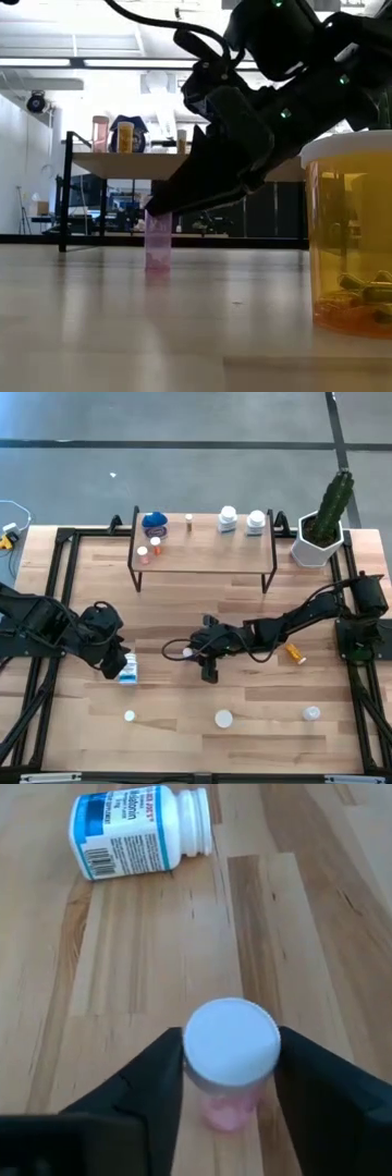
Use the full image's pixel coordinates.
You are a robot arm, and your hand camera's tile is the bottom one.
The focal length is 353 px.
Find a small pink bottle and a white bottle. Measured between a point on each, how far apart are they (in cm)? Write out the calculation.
Small pink bottle: at (228, 1091), depth ≈ 8.8 cm
White bottle: at (135, 833), depth ≈ 19.9 cm
Difference across the image ≈ 11.9 cm
Depth difference = 19.9 − 8.8 = 11.1 cm
Distance = √(difference across the image² + depth difference²) = √(11.9² + 11.1²) = 16.3 cm
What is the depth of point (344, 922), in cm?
19.5
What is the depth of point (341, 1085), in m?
0.068
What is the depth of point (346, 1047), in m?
0.155
